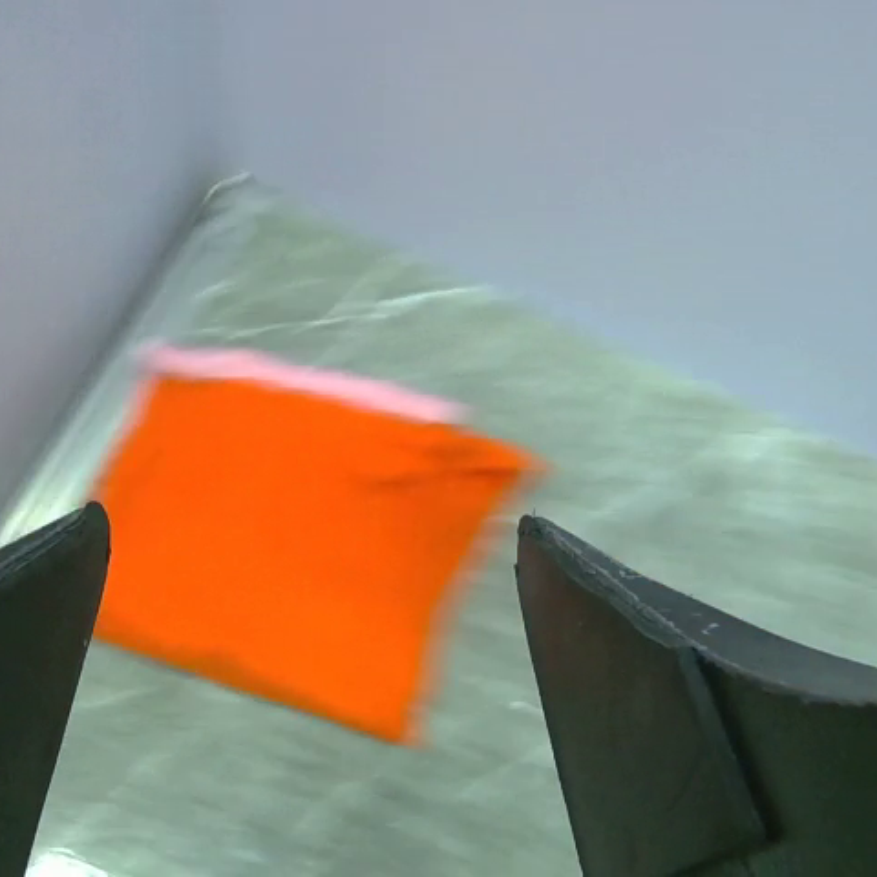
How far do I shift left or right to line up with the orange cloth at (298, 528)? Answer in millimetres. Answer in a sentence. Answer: The horizontal offset in the image from the tool tip to the orange cloth at (298, 528) is 22 millimeters left.
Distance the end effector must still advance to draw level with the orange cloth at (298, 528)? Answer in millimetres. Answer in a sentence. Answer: In the gripper's forward direction, the gap from the tips to the orange cloth at (298, 528) measures 167 millimeters.
